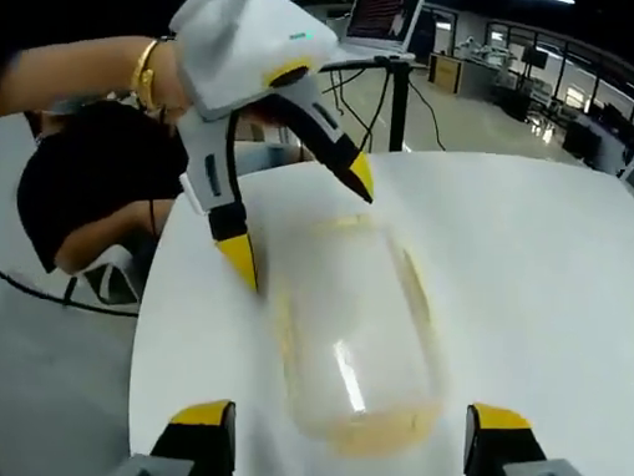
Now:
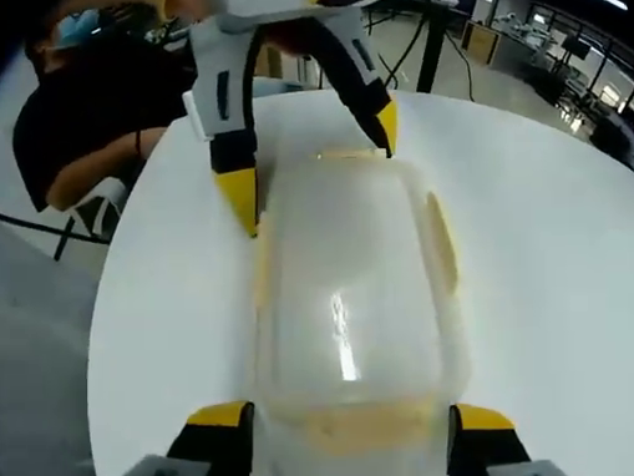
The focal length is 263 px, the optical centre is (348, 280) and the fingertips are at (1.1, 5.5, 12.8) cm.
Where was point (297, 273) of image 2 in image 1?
[305, 319]
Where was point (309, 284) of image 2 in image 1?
[316, 327]
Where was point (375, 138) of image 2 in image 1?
[353, 187]
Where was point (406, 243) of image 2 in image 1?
[390, 286]
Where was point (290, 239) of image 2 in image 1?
[295, 292]
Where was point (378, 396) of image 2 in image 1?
[381, 410]
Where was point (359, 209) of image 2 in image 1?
[346, 259]
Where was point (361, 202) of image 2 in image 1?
[347, 253]
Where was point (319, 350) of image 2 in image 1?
[332, 379]
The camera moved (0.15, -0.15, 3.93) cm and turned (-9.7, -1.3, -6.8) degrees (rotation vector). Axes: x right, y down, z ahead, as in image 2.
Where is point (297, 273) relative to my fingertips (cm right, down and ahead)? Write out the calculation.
Same point in image 1: (305, 319)
Lens distortion: small
Corrected for the turn = (305, 319) rotated by (9.7, 1.3, 6.8) degrees = (310, 269)
Shift in x = 310 - 297 = 13 px
Pixels from centre = 310 - 348 = -38 px
Depth = (focal length * move right - pixels from centre * move ahead) / shift = (263 * 0.15 - (-38) * 3.93) / 13 = (39.45 - (-149.34)) / 13 = 188.79 / 13 = 14.5 cm
Right of the camera = (x - centre x) * depth / focal length = (297 - 348) * 14.5 / 263 = -2.8 cm
Down from the camera = (y - centre y) * depth / focal length = (273 - 280) * 14.5 / 263 = -0.4 cm
Offset = (right, down, depth) - fingertips = (-2.8, -0.4, 14.5) - (1.1, 5.5, 12.8) = (-3.9, -5.9, 1.7) cm
Between the fingers? no
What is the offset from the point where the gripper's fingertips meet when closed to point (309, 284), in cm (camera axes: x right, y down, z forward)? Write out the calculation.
Same point in image 1: (316, 327)
Lens distortion: too large to triangulate
Estimated depth: about 15.2 cm
Right of the camera = (x - centre x) * depth / focal length = (309 - 348) * 15.2 / 263 = -2.3 cm
Down from the camera = (y - centre y) * depth / focal length = (284 - 280) * 15.2 / 263 = 0.2 cm
Offset = (right, down, depth) - fingertips = (-2.3, 0.2, 15.2) - (1.1, 5.5, 12.8) = (-3.4, -5.3, 2.4) cm
Between the fingers? no
